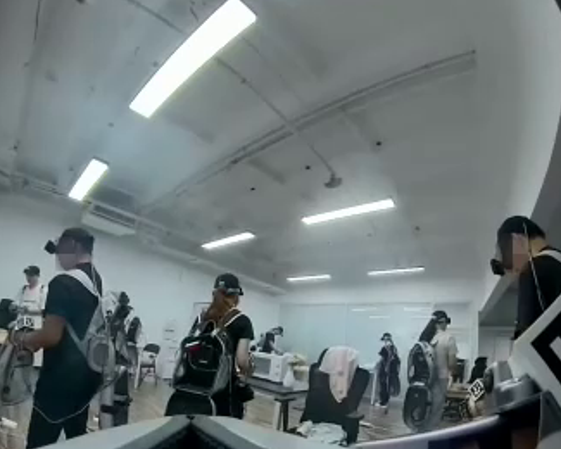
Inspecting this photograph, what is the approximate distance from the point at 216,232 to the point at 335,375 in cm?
458.2

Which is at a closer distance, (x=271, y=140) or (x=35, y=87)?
(x=35, y=87)

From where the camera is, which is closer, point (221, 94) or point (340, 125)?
point (221, 94)

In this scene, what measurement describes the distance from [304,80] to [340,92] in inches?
15.90

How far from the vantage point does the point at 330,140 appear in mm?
3635

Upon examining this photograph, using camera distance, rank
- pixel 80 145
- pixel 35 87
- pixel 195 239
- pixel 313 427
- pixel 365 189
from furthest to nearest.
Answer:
pixel 195 239 → pixel 365 189 → pixel 80 145 → pixel 35 87 → pixel 313 427

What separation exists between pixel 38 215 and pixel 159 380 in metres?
4.182

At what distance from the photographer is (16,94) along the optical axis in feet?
5.870

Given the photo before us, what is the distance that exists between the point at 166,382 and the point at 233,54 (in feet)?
18.246

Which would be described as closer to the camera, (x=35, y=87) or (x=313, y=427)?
(x=313, y=427)

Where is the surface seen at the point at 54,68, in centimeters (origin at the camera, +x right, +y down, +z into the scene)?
(-201.2, -174.5, 186.6)

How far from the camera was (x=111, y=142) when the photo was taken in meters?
3.068

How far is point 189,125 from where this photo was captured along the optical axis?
312.5cm

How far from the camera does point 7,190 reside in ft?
10.107

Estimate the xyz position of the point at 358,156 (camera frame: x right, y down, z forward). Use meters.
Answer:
(1.109, -0.969, 3.931)

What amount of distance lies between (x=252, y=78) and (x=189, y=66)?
99.3 centimetres

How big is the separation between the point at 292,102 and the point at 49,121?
2.892 metres

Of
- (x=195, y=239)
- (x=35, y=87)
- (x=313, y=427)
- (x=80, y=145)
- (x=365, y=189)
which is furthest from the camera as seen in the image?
(x=195, y=239)

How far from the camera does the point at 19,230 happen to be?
310.5cm

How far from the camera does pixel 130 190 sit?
4203mm

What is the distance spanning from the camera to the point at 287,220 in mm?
5873

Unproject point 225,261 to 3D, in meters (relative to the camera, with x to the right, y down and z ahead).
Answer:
(-1.252, 0.840, 5.950)

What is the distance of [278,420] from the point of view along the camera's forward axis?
1.771 metres
